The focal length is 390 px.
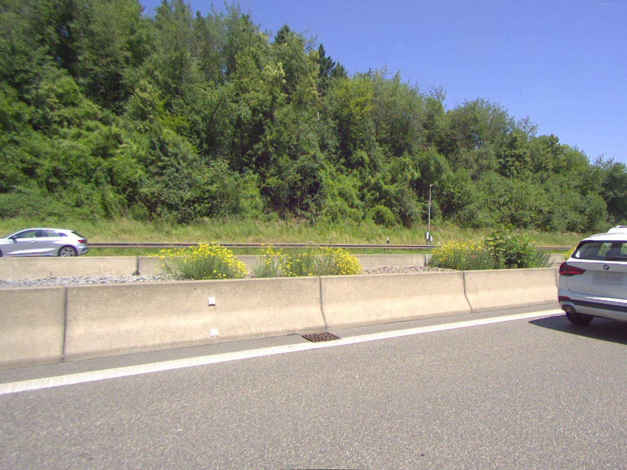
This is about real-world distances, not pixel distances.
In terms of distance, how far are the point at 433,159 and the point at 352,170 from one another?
977cm

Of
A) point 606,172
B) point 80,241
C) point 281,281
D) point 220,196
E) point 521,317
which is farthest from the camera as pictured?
point 606,172

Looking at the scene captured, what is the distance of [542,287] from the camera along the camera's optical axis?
602 cm

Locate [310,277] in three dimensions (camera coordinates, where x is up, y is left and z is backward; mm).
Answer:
(-677, 45, -6338)

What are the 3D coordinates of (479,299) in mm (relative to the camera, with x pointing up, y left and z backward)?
(-1325, -3559, -8143)

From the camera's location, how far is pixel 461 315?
289 inches

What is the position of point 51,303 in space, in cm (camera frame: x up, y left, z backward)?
(-77, 305, -460)

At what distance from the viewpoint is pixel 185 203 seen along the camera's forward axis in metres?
30.6

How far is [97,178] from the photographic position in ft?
97.7

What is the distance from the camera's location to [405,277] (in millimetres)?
7302

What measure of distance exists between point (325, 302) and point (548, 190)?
63558 millimetres

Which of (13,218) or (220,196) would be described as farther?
(220,196)

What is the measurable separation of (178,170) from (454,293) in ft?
89.0

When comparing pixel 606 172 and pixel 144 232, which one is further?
pixel 606 172

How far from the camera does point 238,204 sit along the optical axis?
110 feet

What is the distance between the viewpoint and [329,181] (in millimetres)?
42152

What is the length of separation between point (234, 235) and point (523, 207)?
44797 mm

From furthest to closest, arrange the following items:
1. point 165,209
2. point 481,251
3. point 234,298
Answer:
point 165,209, point 481,251, point 234,298

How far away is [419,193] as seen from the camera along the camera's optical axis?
46211mm

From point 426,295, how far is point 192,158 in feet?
91.4

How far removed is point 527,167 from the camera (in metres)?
69.3

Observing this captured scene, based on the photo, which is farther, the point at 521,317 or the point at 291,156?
the point at 291,156

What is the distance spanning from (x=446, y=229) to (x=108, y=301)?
40714mm
